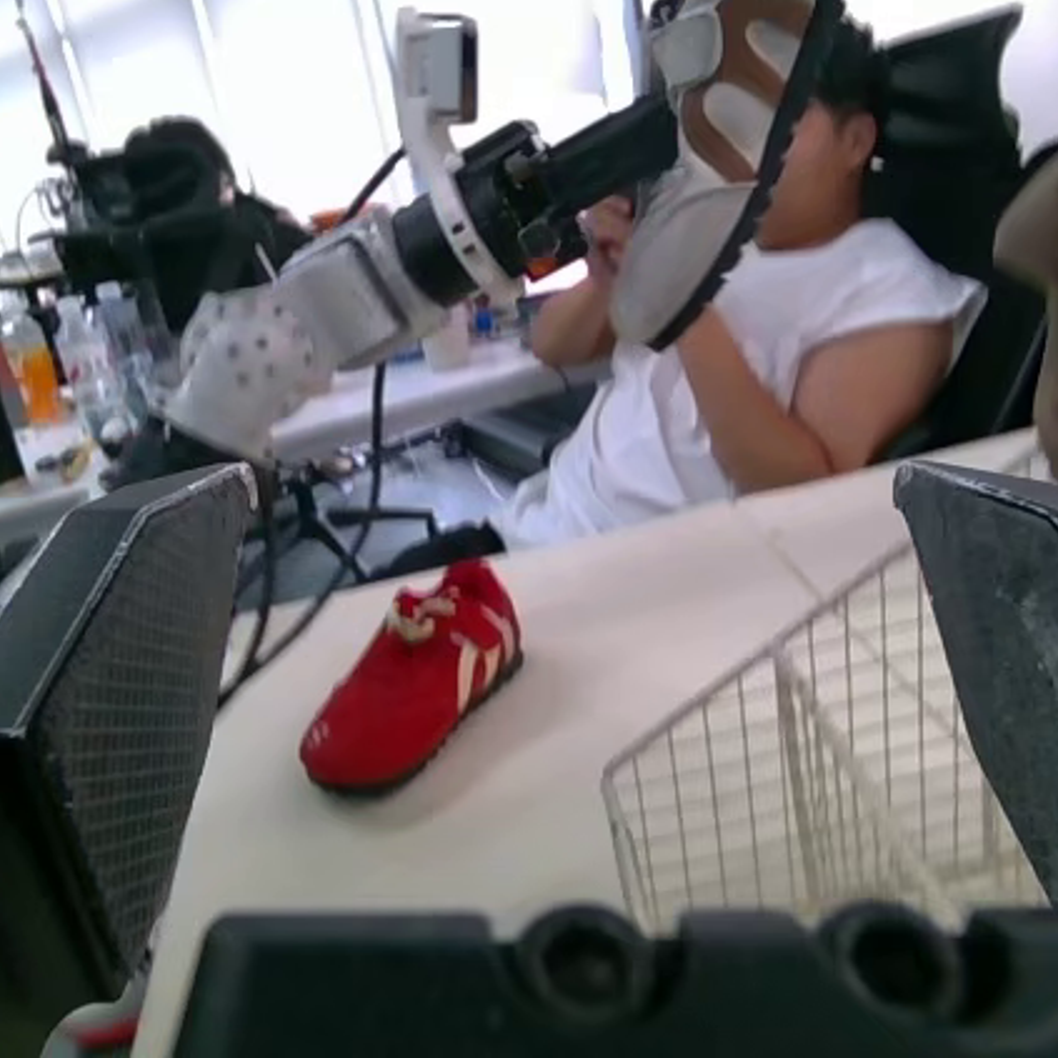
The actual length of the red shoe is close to 154 mm.
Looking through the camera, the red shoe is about 542 mm away.
